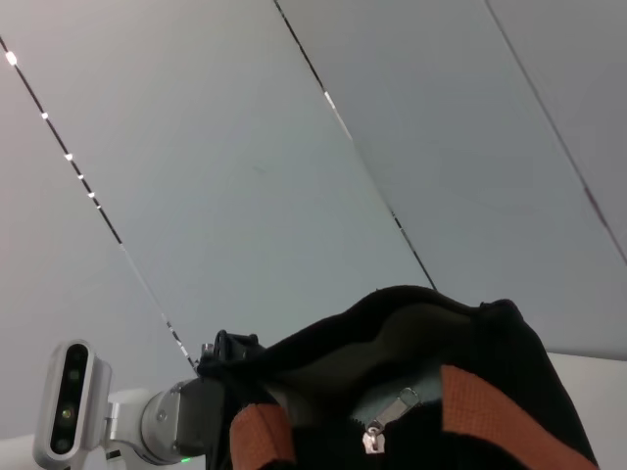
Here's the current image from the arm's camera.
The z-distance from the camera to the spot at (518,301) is 812 mm.
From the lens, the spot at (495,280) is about 835 mm away.
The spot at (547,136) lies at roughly 635 mm from the camera.
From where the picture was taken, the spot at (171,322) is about 862 mm away.
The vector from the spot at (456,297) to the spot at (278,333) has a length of 288 mm.
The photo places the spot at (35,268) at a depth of 808 mm.
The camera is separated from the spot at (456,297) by 948 mm.
